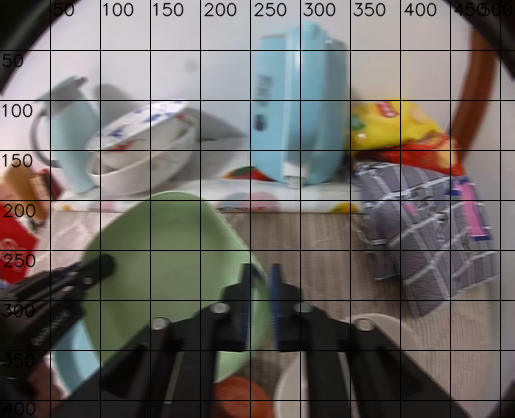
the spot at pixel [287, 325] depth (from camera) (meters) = 0.07
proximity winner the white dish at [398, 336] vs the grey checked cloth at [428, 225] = white dish
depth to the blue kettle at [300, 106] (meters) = 0.14
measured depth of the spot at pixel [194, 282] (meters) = 0.14
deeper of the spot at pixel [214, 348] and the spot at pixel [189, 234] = spot at pixel [189, 234]
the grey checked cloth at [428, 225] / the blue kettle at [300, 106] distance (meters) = 0.20
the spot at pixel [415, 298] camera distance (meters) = 0.14
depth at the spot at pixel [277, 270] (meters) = 0.11
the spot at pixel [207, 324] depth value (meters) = 0.07
